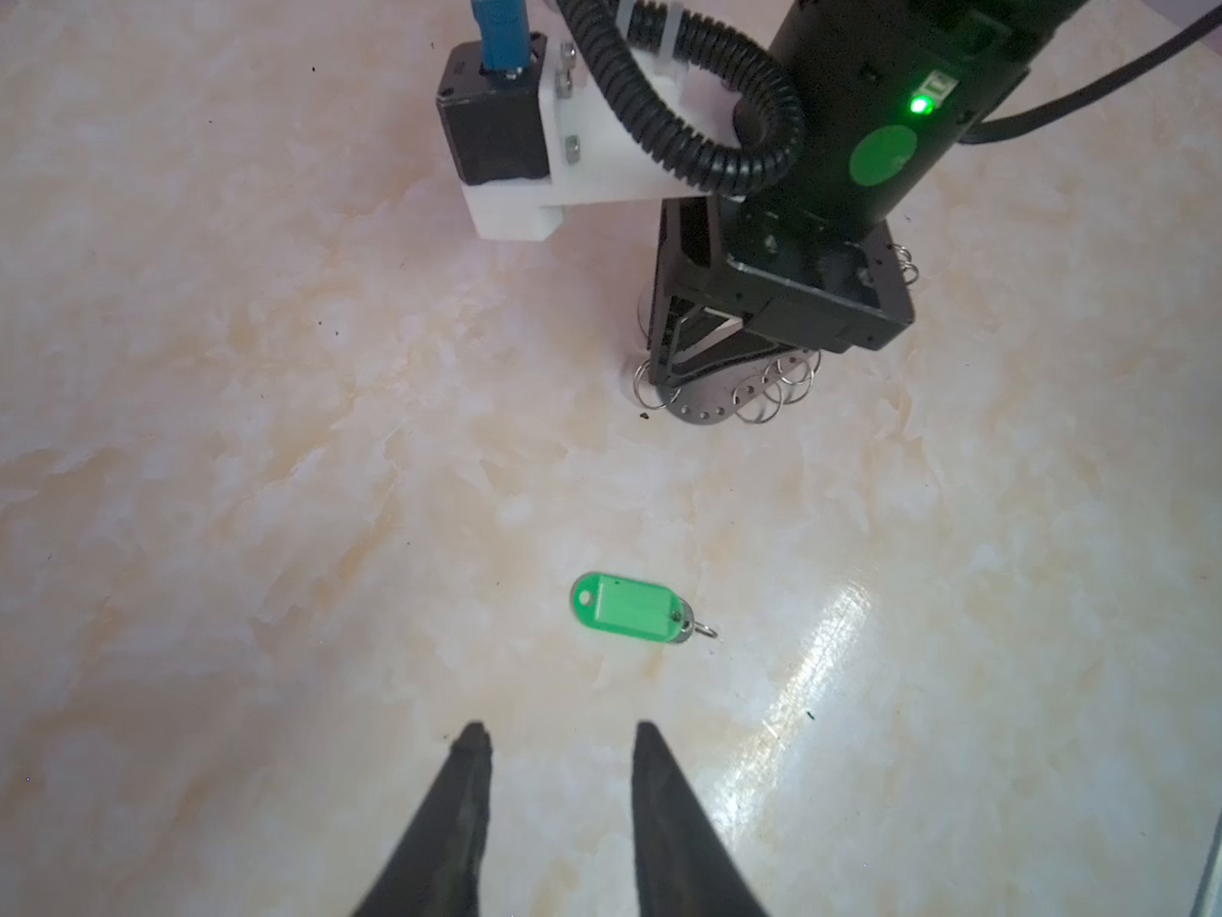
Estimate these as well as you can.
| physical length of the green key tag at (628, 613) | 2.2 inches |
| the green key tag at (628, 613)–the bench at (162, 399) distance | 8.9 inches |
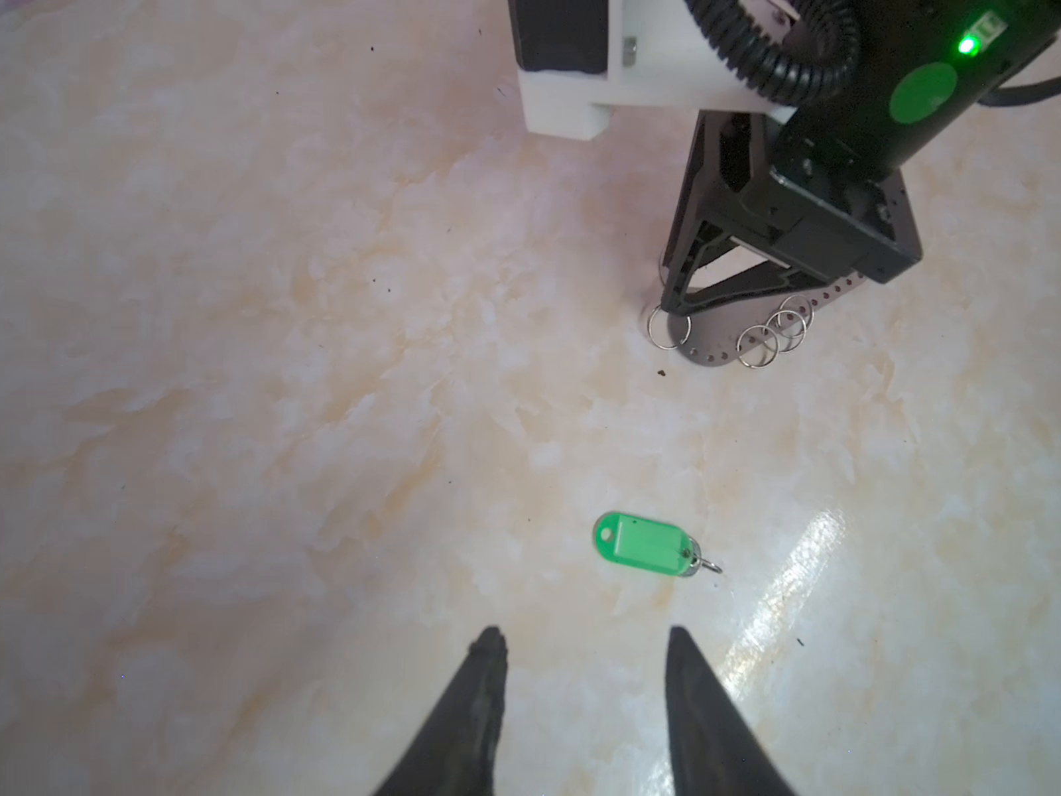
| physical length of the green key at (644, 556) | 2.2 inches |
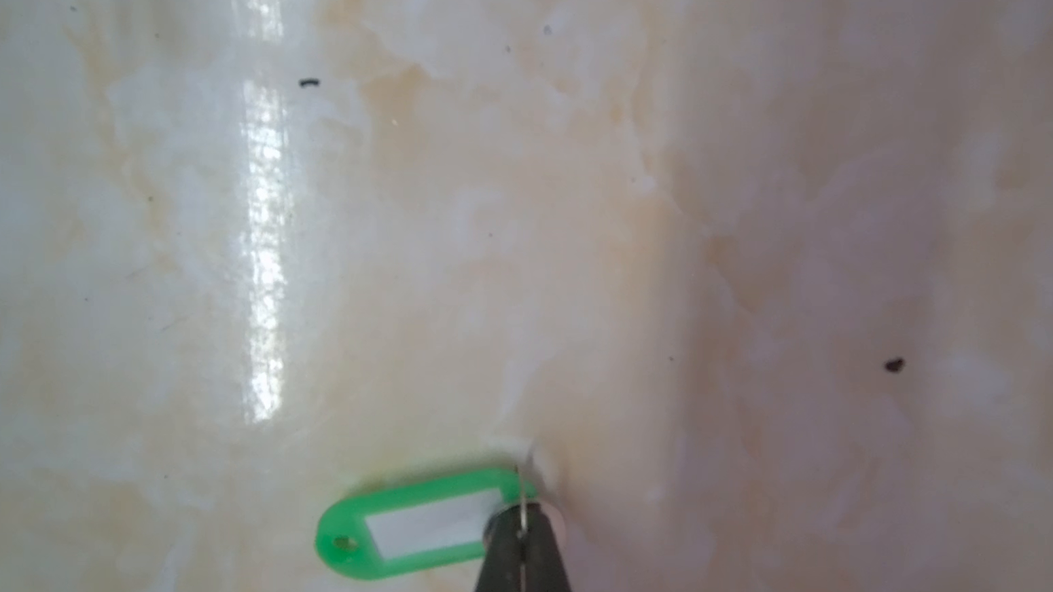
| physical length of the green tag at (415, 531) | 1.7 inches |
